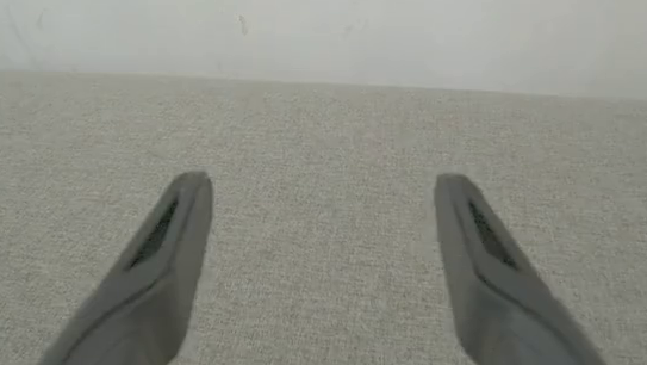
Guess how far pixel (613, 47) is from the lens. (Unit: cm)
52 centimeters
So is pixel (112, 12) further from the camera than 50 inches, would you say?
no
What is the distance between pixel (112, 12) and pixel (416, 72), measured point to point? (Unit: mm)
320 millimeters
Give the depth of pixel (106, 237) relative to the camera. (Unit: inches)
12 inches
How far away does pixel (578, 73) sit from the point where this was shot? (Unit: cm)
54 centimeters
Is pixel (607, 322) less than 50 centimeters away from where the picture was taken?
yes
